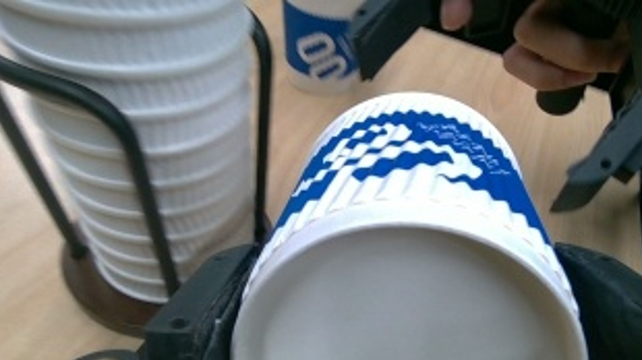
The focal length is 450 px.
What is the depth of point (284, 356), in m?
0.075
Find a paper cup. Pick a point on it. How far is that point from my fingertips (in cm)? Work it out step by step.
Where the fingertips would meet: at (397, 278), depth ≈ 11.4 cm
Paper cup: at (411, 352), depth ≈ 7.2 cm
Forward = object depth − fingertip depth = 7.2 − 11.4 = -4.2 cm
Right of the fingertips ≈ -0.1 cm
Down from the fingertips ≈ 0.9 cm
Straight-line distance = √(forward² + right² + down²) = √((-4.2)² + (-0.1)² + 0.9²) = 4.3 cm
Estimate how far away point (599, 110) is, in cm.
45.0
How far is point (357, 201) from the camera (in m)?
0.064
